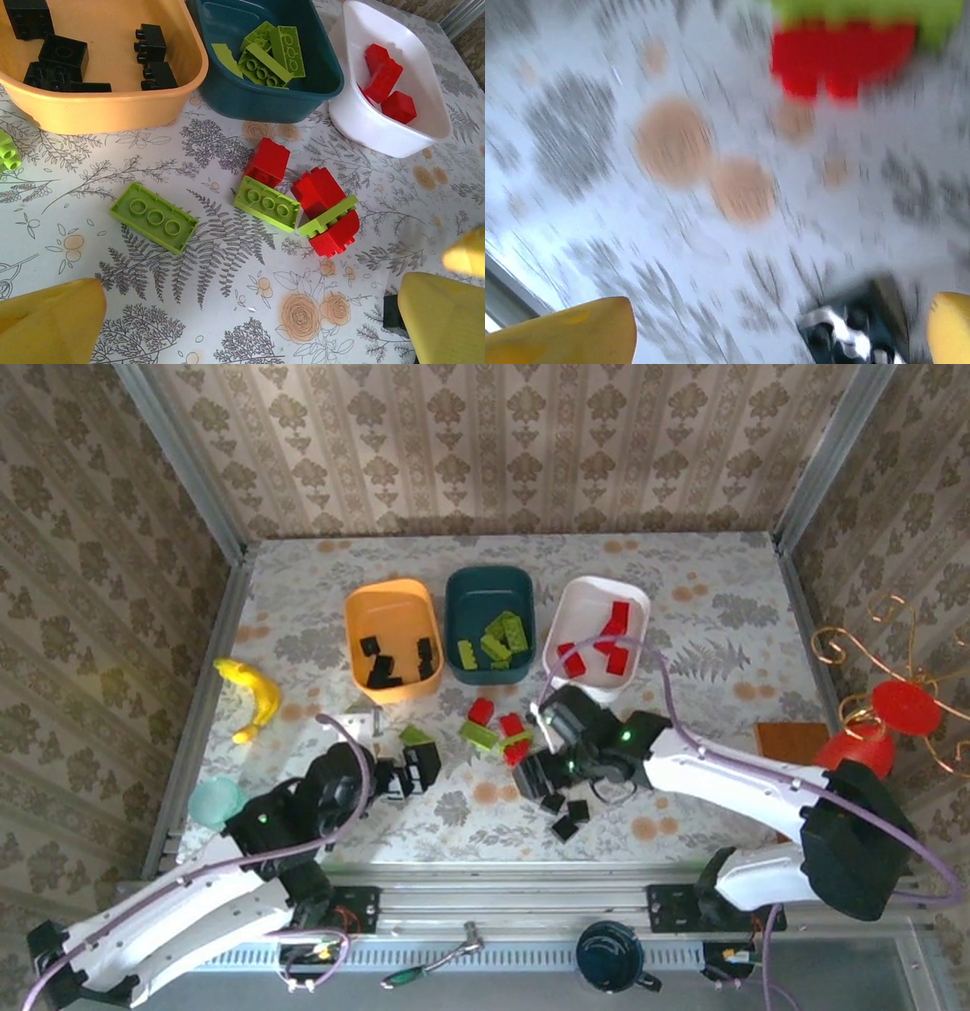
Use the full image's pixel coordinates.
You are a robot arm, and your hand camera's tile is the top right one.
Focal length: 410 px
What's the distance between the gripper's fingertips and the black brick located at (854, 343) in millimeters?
Around 68 millimetres.
